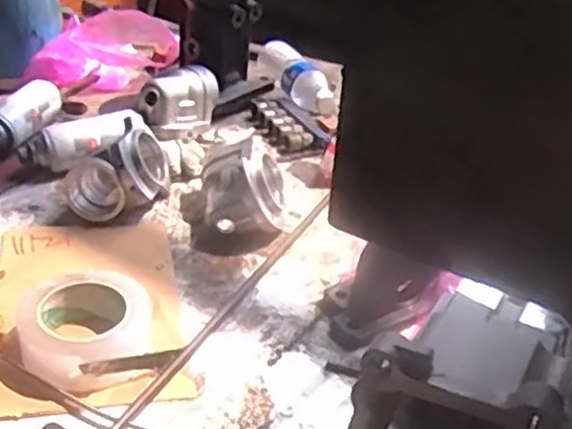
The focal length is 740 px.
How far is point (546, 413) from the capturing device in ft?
1.198

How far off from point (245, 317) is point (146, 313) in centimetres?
10.9

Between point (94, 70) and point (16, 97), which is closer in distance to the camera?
point (16, 97)

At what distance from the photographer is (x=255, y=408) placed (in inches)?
25.52

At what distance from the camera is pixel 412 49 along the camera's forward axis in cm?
23.8

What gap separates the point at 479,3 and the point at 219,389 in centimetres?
50.5

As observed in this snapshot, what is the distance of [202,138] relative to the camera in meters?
1.036

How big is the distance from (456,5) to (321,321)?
1.839 feet

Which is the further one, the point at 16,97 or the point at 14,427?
the point at 16,97

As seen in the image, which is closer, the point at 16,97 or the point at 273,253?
the point at 273,253

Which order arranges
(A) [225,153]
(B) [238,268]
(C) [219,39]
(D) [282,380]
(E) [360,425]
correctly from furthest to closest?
(C) [219,39]
(A) [225,153]
(B) [238,268]
(D) [282,380]
(E) [360,425]

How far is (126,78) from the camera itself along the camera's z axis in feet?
4.042

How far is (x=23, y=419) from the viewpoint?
0.610m

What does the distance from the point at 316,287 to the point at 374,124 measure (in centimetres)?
55.0

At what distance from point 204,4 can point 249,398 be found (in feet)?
2.141

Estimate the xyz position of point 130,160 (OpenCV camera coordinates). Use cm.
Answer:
(-18.3, -6.3, 86.2)

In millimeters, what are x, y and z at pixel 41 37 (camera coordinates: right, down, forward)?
(-388, -281, 1152)

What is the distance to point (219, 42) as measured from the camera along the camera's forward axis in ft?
3.681

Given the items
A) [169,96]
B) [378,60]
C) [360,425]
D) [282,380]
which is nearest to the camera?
[378,60]

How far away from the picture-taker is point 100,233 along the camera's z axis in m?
0.857

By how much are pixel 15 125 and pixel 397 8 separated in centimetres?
85.2

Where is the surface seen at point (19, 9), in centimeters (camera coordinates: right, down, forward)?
(-41.5, -32.0, 113.0)

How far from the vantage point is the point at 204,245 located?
2.830 feet
